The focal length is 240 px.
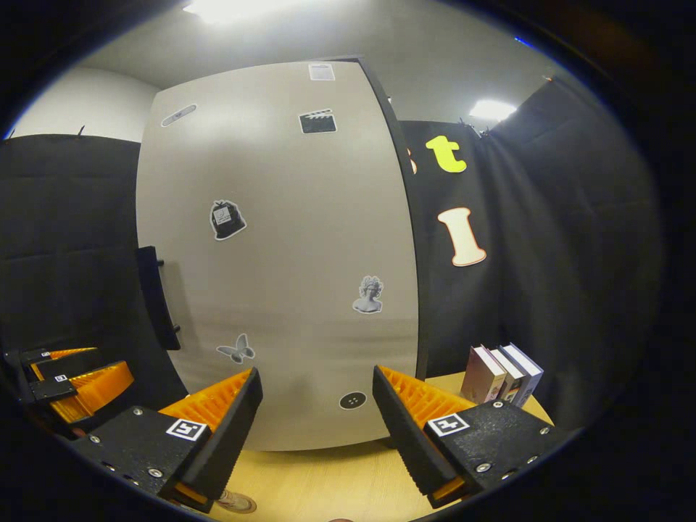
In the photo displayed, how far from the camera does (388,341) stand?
29.9cm

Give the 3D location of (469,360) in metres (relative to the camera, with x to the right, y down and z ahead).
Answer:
(0.326, 0.284, 0.492)

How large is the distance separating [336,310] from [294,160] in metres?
0.223

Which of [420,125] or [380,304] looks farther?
[420,125]

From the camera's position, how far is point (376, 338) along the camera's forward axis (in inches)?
11.72

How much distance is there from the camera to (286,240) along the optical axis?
27.2 centimetres

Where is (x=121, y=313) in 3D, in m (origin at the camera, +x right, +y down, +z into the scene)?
(-0.848, 0.227, 0.539)

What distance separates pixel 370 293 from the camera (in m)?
0.290

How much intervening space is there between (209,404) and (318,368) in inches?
9.30

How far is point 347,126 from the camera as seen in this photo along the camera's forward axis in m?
0.266

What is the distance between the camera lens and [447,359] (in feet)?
2.703

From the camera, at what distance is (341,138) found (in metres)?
0.266

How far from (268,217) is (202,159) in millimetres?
141

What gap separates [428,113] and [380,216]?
1.469 meters

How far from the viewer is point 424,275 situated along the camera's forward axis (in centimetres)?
28.8

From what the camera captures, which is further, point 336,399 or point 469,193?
point 469,193
